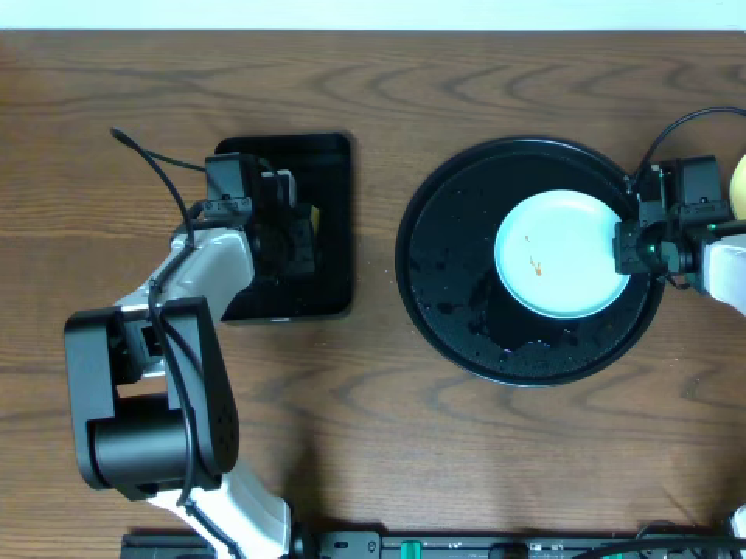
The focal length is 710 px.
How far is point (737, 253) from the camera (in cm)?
63.1
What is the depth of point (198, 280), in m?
0.553
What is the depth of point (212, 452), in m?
0.475
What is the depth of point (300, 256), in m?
0.859
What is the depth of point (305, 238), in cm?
85.8
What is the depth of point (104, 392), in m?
0.474
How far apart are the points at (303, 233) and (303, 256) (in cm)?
2.8
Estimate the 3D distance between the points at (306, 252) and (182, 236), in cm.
21.6
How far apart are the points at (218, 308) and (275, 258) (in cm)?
22.8
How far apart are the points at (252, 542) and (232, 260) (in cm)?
25.0
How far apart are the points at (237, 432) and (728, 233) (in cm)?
47.3
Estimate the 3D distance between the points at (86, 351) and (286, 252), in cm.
37.6
